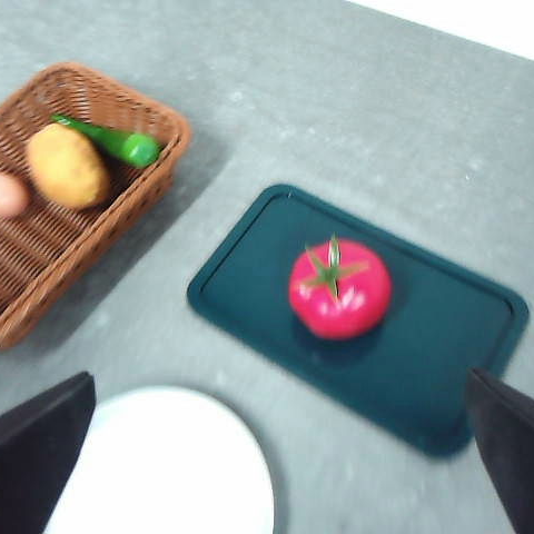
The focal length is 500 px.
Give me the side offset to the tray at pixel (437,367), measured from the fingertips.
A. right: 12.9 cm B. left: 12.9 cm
A.
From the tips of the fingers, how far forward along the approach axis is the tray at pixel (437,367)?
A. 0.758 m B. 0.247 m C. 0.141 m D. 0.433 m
B.
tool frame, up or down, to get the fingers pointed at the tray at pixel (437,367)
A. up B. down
B.
